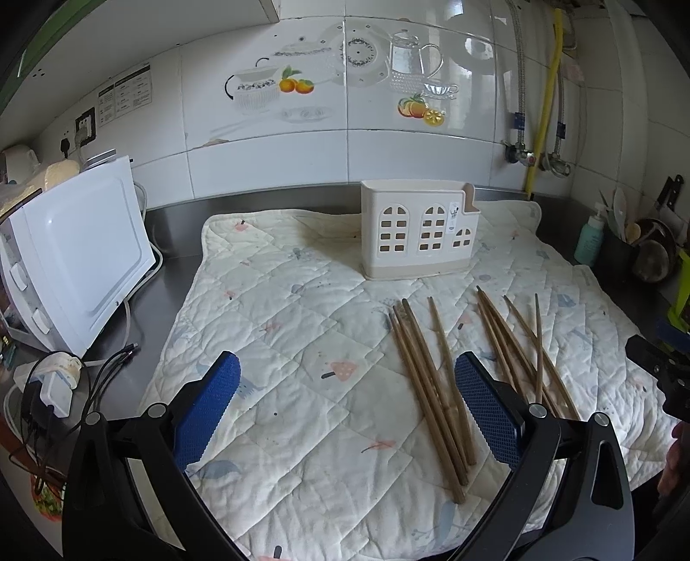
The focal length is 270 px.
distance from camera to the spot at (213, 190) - 48 centimetres
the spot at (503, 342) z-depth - 28 centimetres
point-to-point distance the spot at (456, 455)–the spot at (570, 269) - 49 centimetres
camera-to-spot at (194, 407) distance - 7 centimetres
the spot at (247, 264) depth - 46 centimetres
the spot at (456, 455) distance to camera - 18 centimetres
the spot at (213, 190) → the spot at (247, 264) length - 19 centimetres
